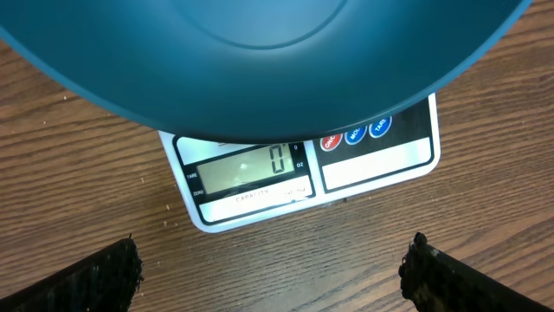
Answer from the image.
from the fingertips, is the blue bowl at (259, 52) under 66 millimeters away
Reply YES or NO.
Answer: NO
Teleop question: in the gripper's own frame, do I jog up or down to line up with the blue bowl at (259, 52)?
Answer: up
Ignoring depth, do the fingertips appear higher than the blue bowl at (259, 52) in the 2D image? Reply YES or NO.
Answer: NO
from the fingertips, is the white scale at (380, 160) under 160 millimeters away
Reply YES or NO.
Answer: YES
